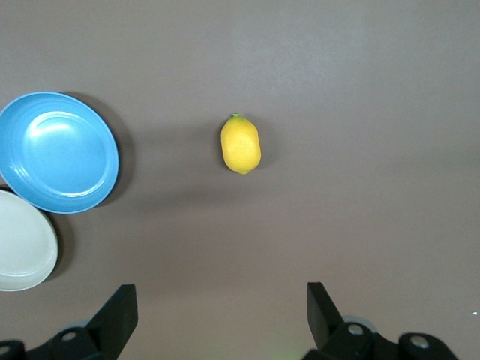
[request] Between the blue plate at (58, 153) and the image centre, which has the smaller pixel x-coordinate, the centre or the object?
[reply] The object.
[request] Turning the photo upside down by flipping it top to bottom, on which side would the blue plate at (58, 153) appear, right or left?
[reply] Left.
